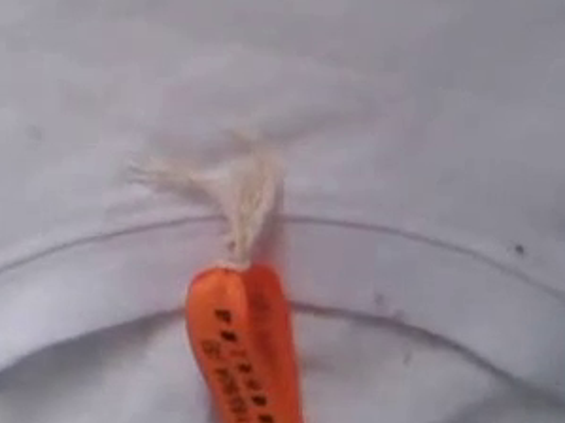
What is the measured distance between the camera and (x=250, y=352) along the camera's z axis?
0.570 ft

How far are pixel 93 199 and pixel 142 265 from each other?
16 mm

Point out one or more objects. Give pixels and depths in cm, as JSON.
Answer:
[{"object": "orange tag", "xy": [246, 359], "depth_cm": 17.6}, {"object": "ribbed collar", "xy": [55, 259], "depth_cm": 18.3}]

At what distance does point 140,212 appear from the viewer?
0.178 m

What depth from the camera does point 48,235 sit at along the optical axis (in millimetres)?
182

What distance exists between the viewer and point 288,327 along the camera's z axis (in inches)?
7.23

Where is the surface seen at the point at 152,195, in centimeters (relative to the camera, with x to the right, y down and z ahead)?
(-2.5, -0.3, 17.7)

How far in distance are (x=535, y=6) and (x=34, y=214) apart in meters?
0.100

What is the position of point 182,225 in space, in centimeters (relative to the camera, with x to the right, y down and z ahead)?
(-1.9, 0.3, 17.9)

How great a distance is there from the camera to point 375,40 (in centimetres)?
16.4

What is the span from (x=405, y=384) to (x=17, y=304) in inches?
3.09

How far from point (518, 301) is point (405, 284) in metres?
0.021

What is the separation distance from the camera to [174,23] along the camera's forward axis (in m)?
0.164

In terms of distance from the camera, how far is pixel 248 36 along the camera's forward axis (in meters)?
0.164

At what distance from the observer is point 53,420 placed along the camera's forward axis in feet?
0.650
